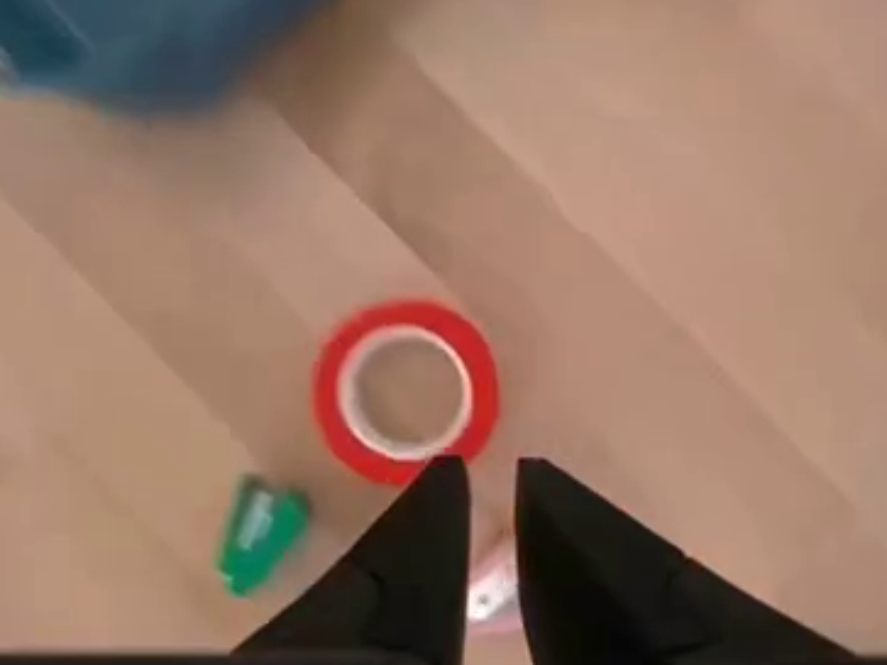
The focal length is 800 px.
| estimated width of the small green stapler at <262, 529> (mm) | 25 |
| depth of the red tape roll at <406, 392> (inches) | 11.2 |
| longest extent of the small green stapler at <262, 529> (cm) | 3.9 |
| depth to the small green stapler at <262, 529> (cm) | 27.4 |
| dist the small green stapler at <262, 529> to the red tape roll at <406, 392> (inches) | 2.7 |
